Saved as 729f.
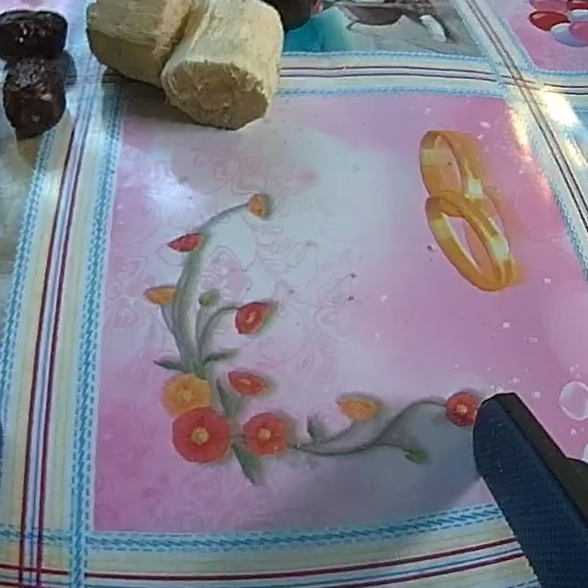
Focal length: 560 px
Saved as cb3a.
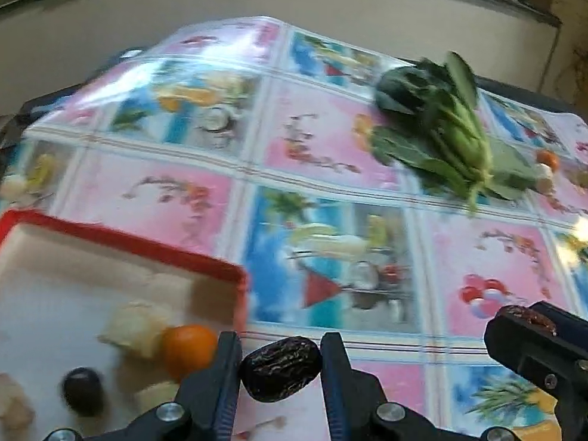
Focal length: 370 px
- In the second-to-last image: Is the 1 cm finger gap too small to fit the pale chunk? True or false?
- true
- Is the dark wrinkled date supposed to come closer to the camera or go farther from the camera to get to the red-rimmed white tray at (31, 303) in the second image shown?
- farther
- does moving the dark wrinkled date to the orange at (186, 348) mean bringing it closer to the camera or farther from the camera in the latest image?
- farther
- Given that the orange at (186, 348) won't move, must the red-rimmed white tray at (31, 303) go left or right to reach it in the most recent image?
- right
